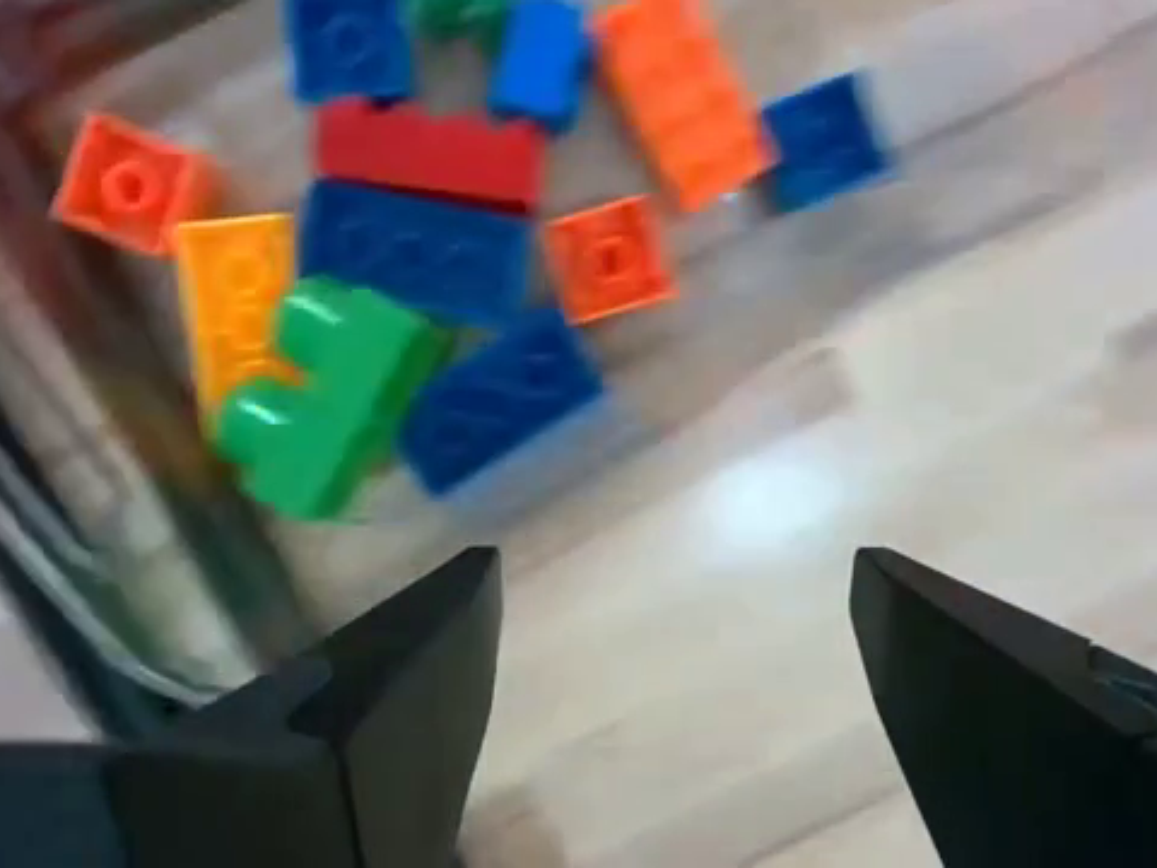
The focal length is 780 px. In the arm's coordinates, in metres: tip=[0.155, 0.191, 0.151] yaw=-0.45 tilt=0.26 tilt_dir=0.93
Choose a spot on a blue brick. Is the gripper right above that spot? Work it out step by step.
Blue brick: at (524, 382)
Spot straight below the gripper: (616, 452)
Gap right in the picture ≈ -0.030 m
Gap up in the picture ≈ 0.025 m
Picture right, in the arm's axes = (cos(yaw), sin(yaw)) = (cos(-0.45), sin(-0.45)) = (0.900, -0.435)
Picture up, in the arm's axes = (-sin(yaw), cos(yaw)) = (0.435, 0.900)
Move = gap right · picture right + gap up · picture up = -0.030 · (0.900, -0.435) + 0.025 · (0.435, 0.900) = (-0.016, 0.036) m
Target = tip + move = (0.155, 0.191) + (-0.016, 0.036) = (0.139, 0.227) m
Distance to move = √((-0.016)² + 0.036²) = 0.039 m
Lined up (within 0.02 m)? 0.039 ≥ 0.02, so no
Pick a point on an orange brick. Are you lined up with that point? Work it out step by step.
Orange brick: at (606, 239)
Spot straight below the gripper: (616, 452)
Gap right in the picture ≈ -0.004 m
Gap up in the picture ≈ 0.069 m
Picture right, in the arm's axes = (cos(yaw), sin(yaw)) = (cos(-0.45), sin(-0.45)) = (0.900, -0.435)
Picture up, in the arm's axes = (-sin(yaw), cos(yaw)) = (0.435, 0.900)
Move = gap right · picture right + gap up · picture up = -0.004 · (0.900, -0.435) + 0.069 · (0.435, 0.900) = (0.026, 0.064) m
Target = tip + move = (0.155, 0.191) + (0.026, 0.064) = (0.181, 0.255) m
Distance to move = √(0.026² + 0.064²) = 0.069 m
Lined up (within 0.02 m)? 0.069 ≥ 0.02, so no
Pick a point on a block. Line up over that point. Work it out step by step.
Block: at (138, 184)
Spot straight below the gripper: (616, 452)
Gap right in the picture ≈ -0.144 m
Gap up in the picture ≈ 0.084 m
Picture right, in the arm's axes = (cos(yaw), sin(yaw)) = (cos(-0.45), sin(-0.45)) = (0.900, -0.435)
Picture up, in the arm's axes = (-sin(yaw), cos(yaw)) = (0.435, 0.900)
Move = gap right · picture right + gap up · picture up = -0.144 · (0.900, -0.435) + 0.084 · (0.435, 0.900) = (-0.093, 0.138) m
Target = tip + move = (0.155, 0.191) + (-0.093, 0.138) = (0.062, 0.329) m
Distance to move = √((-0.093)² + 0.138²) = 0.166 m
Lined up to begin with (within 0.02 m)? 0.166 ≥ 0.02, so no
